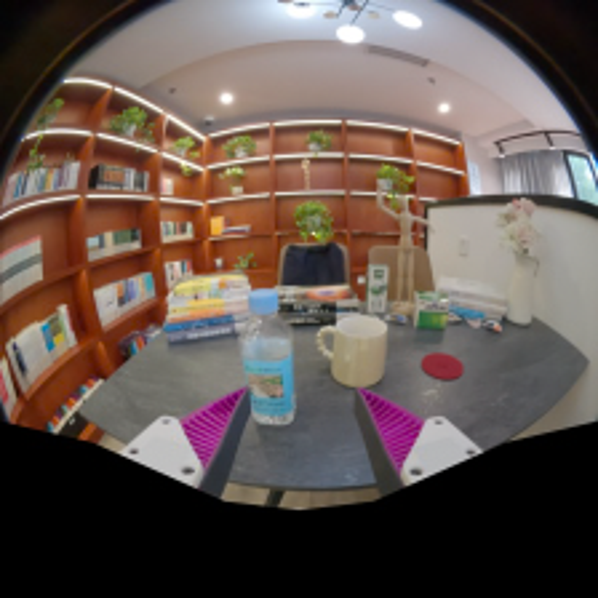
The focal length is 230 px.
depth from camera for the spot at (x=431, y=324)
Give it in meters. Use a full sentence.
The distance from the camera to the spot at (x=431, y=324) is 0.50 m.
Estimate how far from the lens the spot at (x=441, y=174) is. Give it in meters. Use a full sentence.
From the lens, the spot at (x=441, y=174) is about 2.22 m away.
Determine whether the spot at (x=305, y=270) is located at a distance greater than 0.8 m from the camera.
Yep.
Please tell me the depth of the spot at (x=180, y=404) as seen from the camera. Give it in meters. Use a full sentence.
Seen from the camera, the spot at (x=180, y=404) lies at a depth of 0.28 m.
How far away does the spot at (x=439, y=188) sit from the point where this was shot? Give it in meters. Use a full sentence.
From where the picture was taken, the spot at (x=439, y=188) is about 2.28 m away.
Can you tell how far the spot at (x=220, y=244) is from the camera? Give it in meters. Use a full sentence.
The estimated depth of the spot at (x=220, y=244) from the camera is 2.73 m.
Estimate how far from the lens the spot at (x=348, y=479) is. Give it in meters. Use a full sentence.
From the lens, the spot at (x=348, y=479) is about 0.18 m away.
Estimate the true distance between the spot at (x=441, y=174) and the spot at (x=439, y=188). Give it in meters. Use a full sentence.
The direct distance between the spot at (x=441, y=174) and the spot at (x=439, y=188) works out to 0.20 m.
